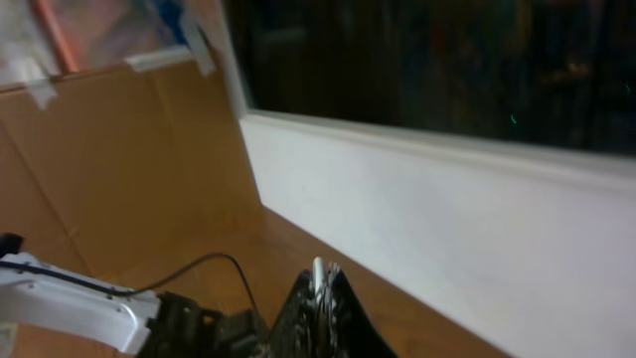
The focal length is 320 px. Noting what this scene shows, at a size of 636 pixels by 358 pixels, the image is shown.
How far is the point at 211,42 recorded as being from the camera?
1036 mm

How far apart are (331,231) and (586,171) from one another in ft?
2.118

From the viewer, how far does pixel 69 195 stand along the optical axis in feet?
3.046

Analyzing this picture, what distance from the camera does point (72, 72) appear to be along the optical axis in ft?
2.877

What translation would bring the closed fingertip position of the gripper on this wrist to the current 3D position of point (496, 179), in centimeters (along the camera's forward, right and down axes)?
(38.1, 26.9, -3.2)

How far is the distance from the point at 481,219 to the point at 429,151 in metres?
0.138

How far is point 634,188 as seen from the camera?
35.4cm

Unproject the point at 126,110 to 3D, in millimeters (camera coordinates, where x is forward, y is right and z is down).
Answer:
(958, -563, -199)

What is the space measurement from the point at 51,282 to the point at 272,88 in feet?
2.820

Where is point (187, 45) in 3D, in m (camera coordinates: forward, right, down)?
(1.000, -0.398, -0.412)

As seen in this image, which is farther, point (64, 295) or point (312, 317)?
point (64, 295)

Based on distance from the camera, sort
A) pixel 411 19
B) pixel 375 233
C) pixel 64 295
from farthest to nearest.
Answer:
pixel 375 233, pixel 411 19, pixel 64 295

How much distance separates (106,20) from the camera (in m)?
0.883

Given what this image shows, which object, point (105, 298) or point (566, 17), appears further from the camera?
point (566, 17)

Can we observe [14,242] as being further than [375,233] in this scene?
No

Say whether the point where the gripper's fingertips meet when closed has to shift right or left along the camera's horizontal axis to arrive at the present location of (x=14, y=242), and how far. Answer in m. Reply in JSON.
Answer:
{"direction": "left", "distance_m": 0.368}

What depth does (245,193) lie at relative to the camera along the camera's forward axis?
1.252m

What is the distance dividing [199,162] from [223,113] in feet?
0.618

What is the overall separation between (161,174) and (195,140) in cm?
15.5

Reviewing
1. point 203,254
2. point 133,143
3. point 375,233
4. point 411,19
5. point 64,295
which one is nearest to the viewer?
point 64,295

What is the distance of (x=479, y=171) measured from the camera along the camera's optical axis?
1.616ft

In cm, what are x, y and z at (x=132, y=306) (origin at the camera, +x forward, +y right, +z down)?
(40.4, -23.0, 16.3)

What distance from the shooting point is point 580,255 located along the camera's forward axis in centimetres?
42.5

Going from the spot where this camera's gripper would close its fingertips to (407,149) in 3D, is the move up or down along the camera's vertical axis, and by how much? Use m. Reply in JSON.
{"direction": "up", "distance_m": 0.086}

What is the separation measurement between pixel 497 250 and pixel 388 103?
0.397 metres

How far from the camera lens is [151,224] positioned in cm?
107.6

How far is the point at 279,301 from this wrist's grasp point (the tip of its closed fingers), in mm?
757
